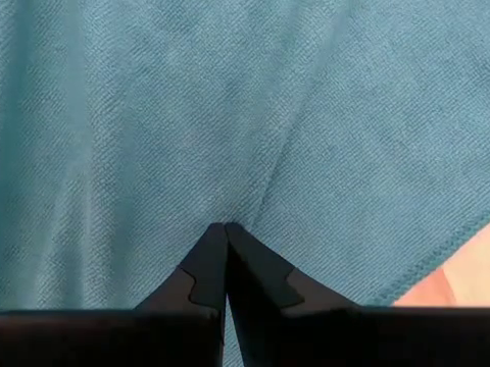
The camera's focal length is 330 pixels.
(1) How far is the fingertip position from the cloth @ column 229, row 215?
Solution: around 0.009 meters
